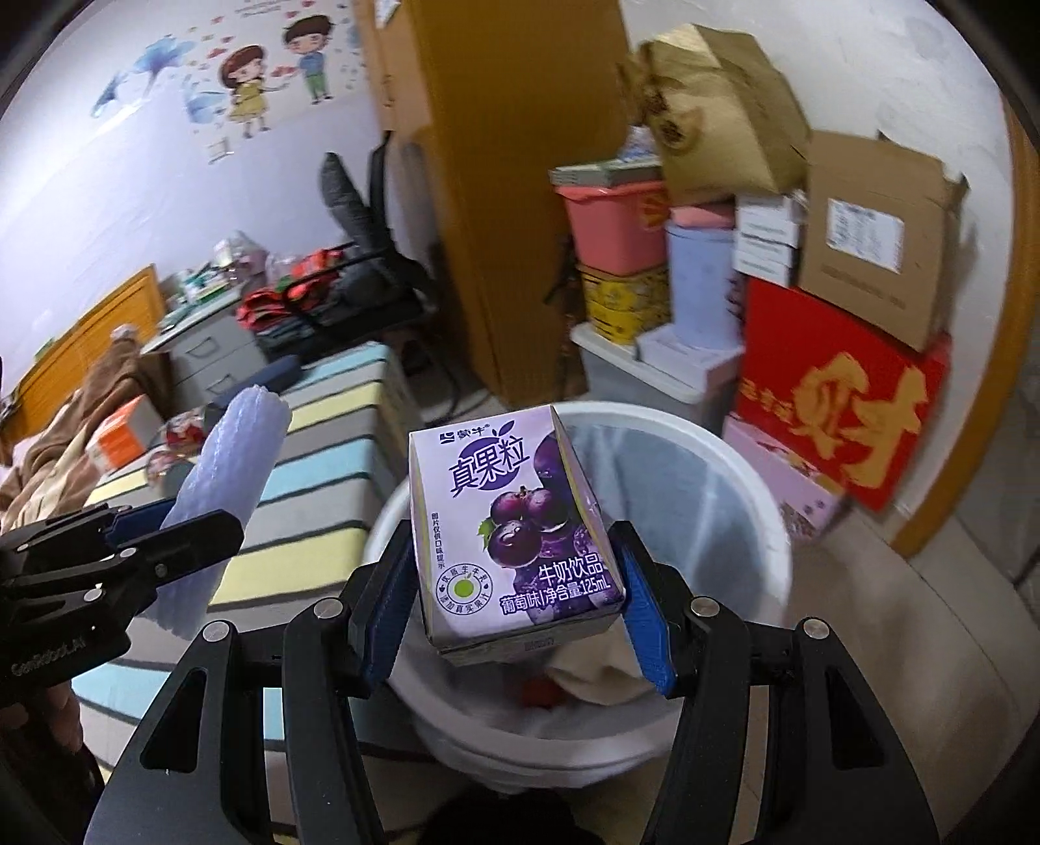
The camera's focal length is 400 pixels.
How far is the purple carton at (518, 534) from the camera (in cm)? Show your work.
Physical size ≈ 4.9 cm
Opposite edges: (416, 555), (601, 518)
Apparent size = √((601 - 416)² + (555 - 518)²) = 189 px
Distance from the camera = focal length · physical size / apparent size = 400 · 4.9 / 189 = 10.4 cm
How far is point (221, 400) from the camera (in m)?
0.418
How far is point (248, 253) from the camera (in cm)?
114.0
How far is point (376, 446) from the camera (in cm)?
33.5
